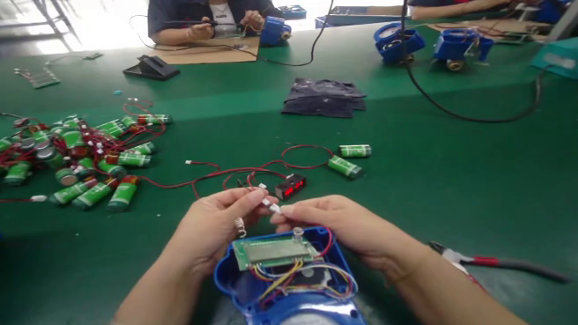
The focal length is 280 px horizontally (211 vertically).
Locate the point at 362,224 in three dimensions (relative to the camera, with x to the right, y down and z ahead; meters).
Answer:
(0.064, 0.071, 0.287)

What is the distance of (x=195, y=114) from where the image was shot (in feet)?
1.960

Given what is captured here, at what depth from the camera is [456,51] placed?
68.9cm

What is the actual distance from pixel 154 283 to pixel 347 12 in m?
2.209

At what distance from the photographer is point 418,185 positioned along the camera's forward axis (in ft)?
1.450

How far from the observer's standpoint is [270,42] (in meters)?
0.852

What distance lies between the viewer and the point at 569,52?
67.0 cm

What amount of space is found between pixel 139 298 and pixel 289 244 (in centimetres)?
13.7

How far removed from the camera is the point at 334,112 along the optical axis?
0.581m

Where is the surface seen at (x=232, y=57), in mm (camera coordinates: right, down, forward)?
(-178, -440, 814)

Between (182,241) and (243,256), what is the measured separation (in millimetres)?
68

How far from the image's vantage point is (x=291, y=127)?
55.3 centimetres

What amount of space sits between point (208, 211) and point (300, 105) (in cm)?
36.8

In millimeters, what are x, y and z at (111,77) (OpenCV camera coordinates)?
(-528, -330, 744)

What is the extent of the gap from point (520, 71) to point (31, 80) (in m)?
1.348

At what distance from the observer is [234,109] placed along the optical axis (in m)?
0.610

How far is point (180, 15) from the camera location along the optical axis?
877mm

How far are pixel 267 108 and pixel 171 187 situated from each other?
0.995 ft
